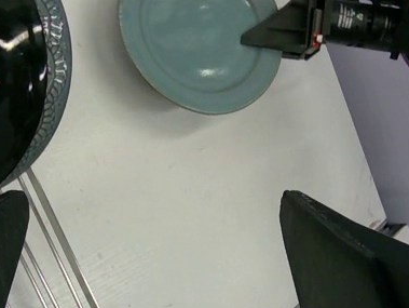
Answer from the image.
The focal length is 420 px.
spatial distance the dark plate located at (26,50) to the point at (350,63) ... 0.753 m
est. distance the point at (146,17) to the point at (143,83) ... 0.081 m
d(the point at (123,120), the point at (257,290)) ... 0.296 m
more remote of the point at (146,17) and the point at (350,63) ... the point at (350,63)
the dark plate located at (26,50) z distance from camera ... 0.251 m
direct distance the point at (161,131)–the point at (350,209) ... 0.411 m
the point at (123,120) observed depth ... 0.497 m
